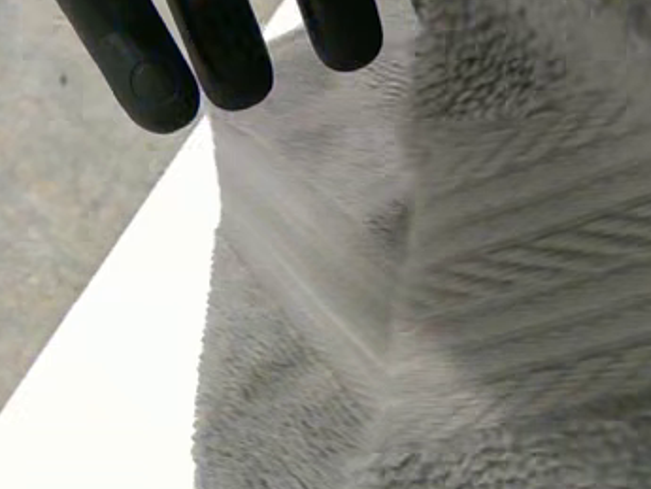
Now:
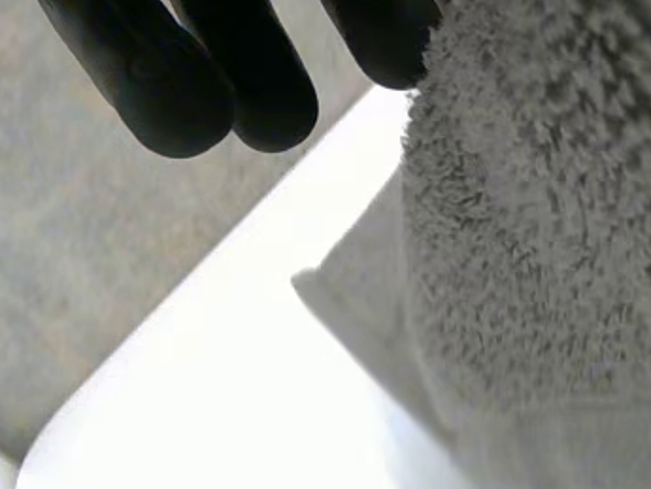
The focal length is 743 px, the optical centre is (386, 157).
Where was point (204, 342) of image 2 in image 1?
[60, 403]
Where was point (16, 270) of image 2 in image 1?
out of view
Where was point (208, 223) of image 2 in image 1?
[69, 268]
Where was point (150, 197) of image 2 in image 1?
out of view
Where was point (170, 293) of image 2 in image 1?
[43, 350]
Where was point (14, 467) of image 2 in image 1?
out of view
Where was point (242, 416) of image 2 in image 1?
[79, 487]
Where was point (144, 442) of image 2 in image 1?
out of view
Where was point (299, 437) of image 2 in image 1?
out of view
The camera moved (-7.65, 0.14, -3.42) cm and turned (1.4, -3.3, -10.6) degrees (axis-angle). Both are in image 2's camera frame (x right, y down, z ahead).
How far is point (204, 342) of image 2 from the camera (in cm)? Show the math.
Match in image 1: (60, 403)
Lens distortion: small
Without the rotation = (60, 403) rotated by (-1.4, 3.3, 10.6) degrees = (67, 357)
Parallax in x = 67 - 204 = -137 px
Pixels from centre = 67 - 386 = -319 px
Depth = (focal length · move right - pixels from centre · move ahead) / parallax = (743 · (-7.65) - (-319) · (-3.42)) / (-137) = (-5683.95 - 1090.98) / (-137) = -6774.93 / (-137) = 49.5 cm
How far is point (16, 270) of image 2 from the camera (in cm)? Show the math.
Match in image 1: out of view, so can't triangulate
Depth by eye ≈ 56.9 cm
